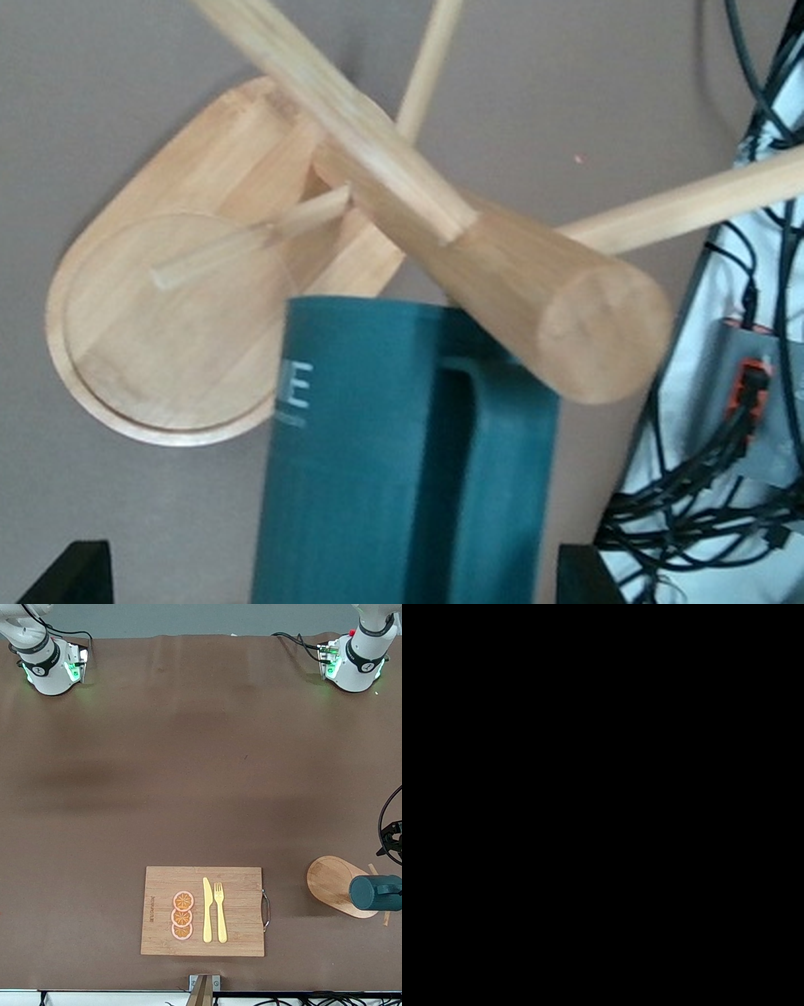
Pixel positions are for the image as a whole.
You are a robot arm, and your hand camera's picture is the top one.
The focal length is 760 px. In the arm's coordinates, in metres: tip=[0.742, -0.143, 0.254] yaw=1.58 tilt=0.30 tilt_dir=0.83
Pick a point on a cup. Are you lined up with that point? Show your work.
Cup: at (404, 509)
Going straight down, the gripper lands at: (326, 557)
Offset right in the image: about 0.017 m
Offset up in the image: about 0.012 m
Image right, in the arm's axes = (cos(yaw), sin(yaw)) = (cos(1.58), sin(1.58)) = (-0.009, 1.000)
Image up, in the arm's axes = (-sin(yaw), cos(yaw)) = (-1.000, -0.009)
Move = offset right * image right + offset up * image up = 0.017 * (-0.009, 1.000) + 0.012 * (-1.000, -0.009) = (-0.012, 0.017) m
New position = tip + move = (0.742, -0.143) + (-0.012, 0.017) = (0.730, -0.126) m
Length of the move = sqrt((-0.012)^2 + 0.017^2) = 0.021 m
Lined up (within 0.02 m)? 0.021 >= 0.02, so no
